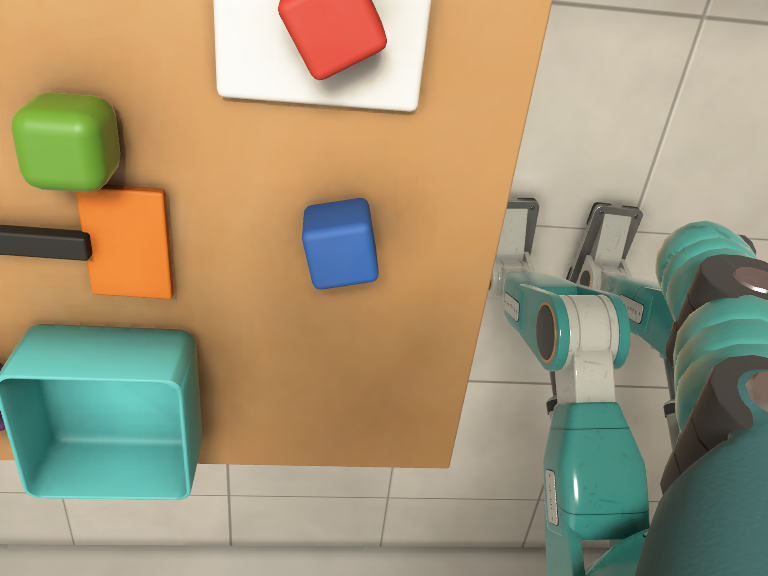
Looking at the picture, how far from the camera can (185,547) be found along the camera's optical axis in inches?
68.33

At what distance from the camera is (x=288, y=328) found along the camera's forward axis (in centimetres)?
45.1

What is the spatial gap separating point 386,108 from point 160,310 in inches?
7.93

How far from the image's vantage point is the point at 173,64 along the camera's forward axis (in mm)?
351

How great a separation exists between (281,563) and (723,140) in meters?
1.43

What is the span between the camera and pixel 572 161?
121.1 centimetres

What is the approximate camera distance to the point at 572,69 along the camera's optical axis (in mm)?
1118

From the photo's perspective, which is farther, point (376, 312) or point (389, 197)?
point (376, 312)

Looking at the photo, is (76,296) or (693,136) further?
(693,136)

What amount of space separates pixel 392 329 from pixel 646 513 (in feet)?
1.76

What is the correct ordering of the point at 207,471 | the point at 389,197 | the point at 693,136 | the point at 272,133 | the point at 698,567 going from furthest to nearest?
1. the point at 207,471
2. the point at 693,136
3. the point at 389,197
4. the point at 272,133
5. the point at 698,567

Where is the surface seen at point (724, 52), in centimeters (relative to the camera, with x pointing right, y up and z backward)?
(57.8, 40.0, -111.9)

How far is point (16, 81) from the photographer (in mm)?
351

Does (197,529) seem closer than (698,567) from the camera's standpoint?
No

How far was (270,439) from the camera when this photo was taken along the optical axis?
50.7 cm

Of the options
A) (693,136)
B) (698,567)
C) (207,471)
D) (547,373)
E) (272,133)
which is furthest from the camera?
(207,471)

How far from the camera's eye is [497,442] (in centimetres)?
160.3

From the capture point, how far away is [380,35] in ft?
1.00

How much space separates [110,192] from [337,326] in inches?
6.56

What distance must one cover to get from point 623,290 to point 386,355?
0.75 m

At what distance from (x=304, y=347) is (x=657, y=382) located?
128.4 centimetres

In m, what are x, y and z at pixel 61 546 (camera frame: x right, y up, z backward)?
(-0.834, -0.668, -1.703)

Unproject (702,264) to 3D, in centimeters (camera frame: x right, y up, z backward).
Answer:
(5.5, 0.4, -11.3)
